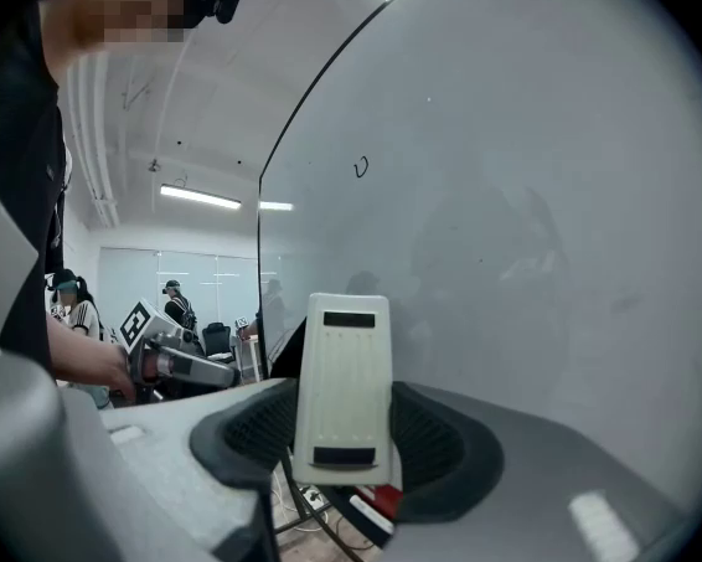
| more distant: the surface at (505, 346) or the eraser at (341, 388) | The surface at (505, 346) |
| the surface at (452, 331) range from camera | 0.153 m |
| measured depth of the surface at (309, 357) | 0.097 m |
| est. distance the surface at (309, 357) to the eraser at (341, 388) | 0.024 m |
